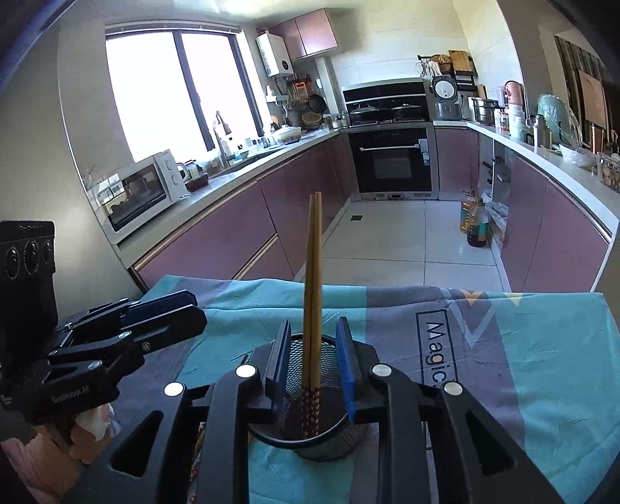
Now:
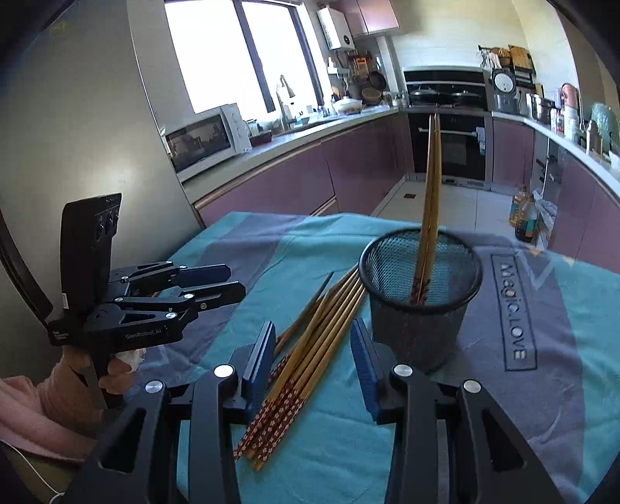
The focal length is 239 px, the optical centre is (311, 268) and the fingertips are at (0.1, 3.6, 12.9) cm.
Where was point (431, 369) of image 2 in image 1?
[339, 456]
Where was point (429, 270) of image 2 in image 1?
[317, 378]
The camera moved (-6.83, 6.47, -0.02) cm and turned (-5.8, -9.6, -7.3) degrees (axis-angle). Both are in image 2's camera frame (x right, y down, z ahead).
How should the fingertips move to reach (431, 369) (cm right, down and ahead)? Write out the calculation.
Same point in image 1: (339, 456)
Lens distortion: too large to triangulate
Depth by eye ~ 17.0 cm
Right of the camera ~ 10.1 cm
Down from the camera ~ 8.5 cm
From the fingertips = (right, down, depth) - fingertips = (10.1, 8.5, 17.0) - (0.1, 3.6, 12.9) = (10.0, 4.9, 4.1) cm
Between the fingers? no
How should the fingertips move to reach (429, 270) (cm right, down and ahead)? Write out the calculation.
Same point in image 1: (317, 378)
Lens distortion: too large to triangulate
Depth by eye ~ 16.4 cm
Right of the camera ~ 8.9 cm
Down from the camera ~ 0.1 cm
From the fingertips = (right, down, depth) - fingertips = (8.9, 0.1, 16.4) - (0.1, 3.6, 12.9) = (8.8, -3.5, 3.5) cm
Between the fingers? no
